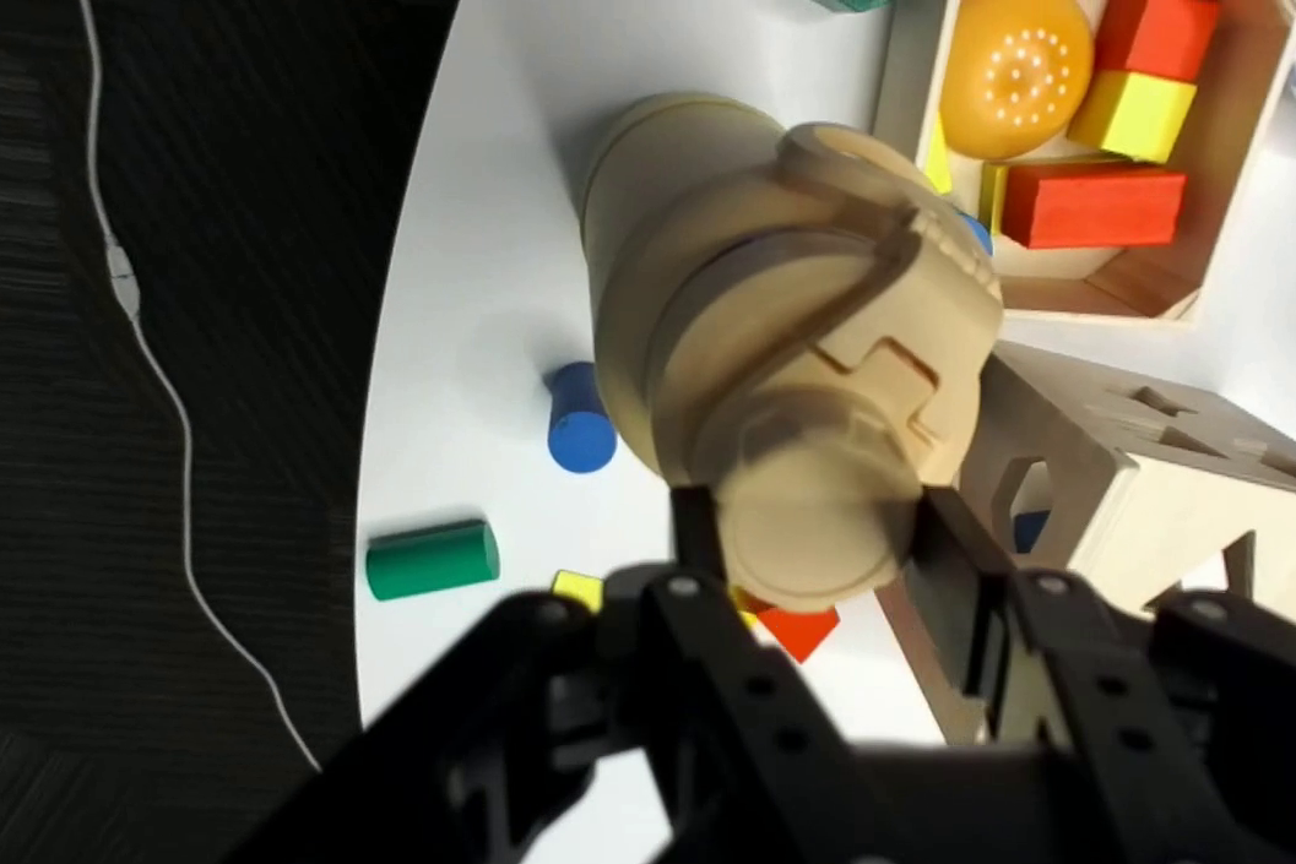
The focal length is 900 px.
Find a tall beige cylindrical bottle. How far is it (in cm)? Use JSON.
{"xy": [701, 271], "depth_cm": 19.2}
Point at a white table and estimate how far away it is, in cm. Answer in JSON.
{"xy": [480, 244], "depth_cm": 40.8}
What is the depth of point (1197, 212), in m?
0.372
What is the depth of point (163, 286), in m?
1.168
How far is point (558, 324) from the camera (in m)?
0.427
